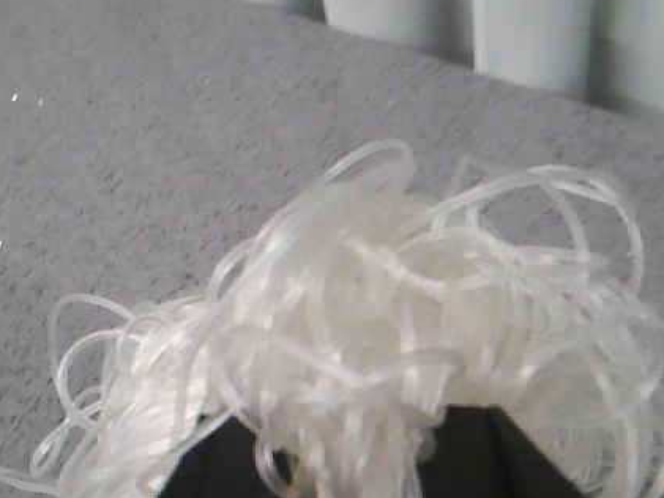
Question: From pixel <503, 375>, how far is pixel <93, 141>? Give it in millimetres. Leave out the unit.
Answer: 504

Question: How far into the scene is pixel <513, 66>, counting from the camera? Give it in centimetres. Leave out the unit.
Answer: 52.6

